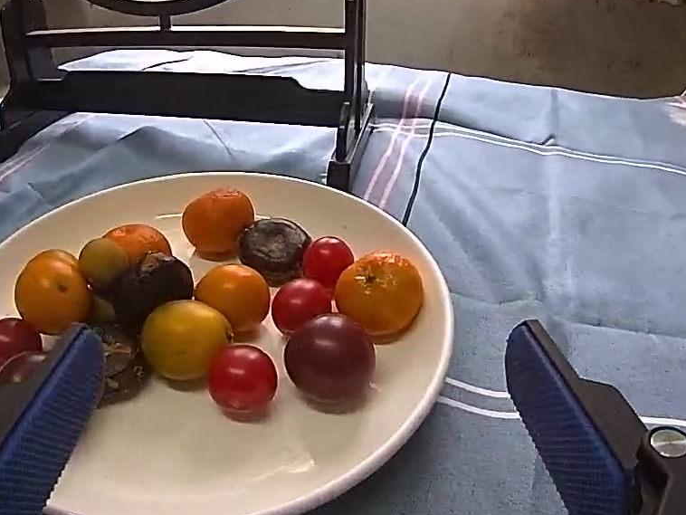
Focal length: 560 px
Input: To find the white plate at column 159, row 465 in a copy of this photo rotated 180 degrees, should you look on the left or right?
1) right 2) left
Output: 1)
Input: Suppose the picture is shown in a mirror. Does the yellow-green fruit at column 185, row 335 then appear on the right?
1) yes 2) no
Output: 1)
